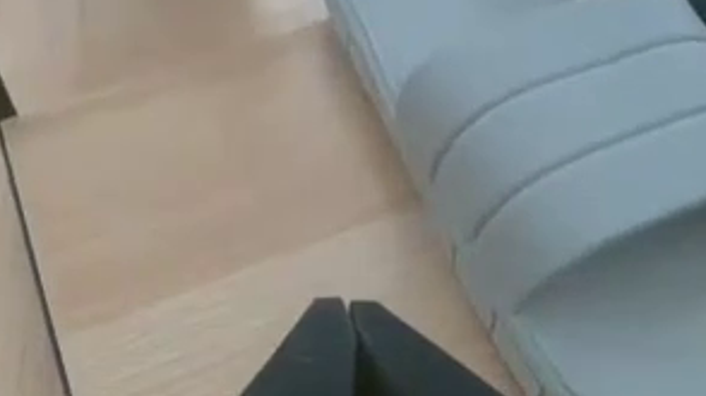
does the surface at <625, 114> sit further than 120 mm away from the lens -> yes
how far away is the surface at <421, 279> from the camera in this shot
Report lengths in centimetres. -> approx. 24.5 cm
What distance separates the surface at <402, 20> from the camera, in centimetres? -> approx. 28.0 cm
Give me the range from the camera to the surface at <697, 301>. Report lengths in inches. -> approx. 8.5 in
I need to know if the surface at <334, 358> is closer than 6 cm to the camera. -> no
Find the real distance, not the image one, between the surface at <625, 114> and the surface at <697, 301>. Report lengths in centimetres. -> approx. 5.3 cm
